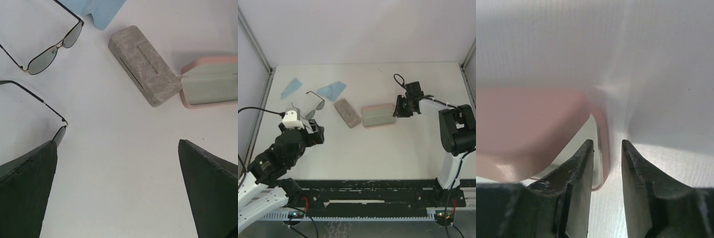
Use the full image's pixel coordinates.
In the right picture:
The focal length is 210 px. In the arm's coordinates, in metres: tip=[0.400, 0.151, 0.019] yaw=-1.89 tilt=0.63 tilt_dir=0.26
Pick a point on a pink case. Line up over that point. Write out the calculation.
Pink case: at (497, 124)
Spot straight below the gripper: (612, 137)
Error right in the picture ≈ -0.041 m
Error up in the picture ≈ 0.029 m
Picture right, in the arm's axes = (cos(yaw), sin(yaw)) = (cos(-1.89), sin(-1.89)) = (-0.314, -0.949)
Picture up, in the arm's axes = (-sin(yaw), cos(yaw)) = (0.949, -0.314)
Move = error right × picture right + error up × picture up = -0.041 × (-0.314, -0.949) + 0.029 × (0.949, -0.314) = (0.040, 0.030) m
Target = tip + move = (0.400, 0.151) + (0.040, 0.030) = (0.440, 0.181) m
Distance to move = √(0.040² + 0.030²) = 0.050 m
Lined up already (within 0.02 m)? 0.050 ≥ 0.02, so no
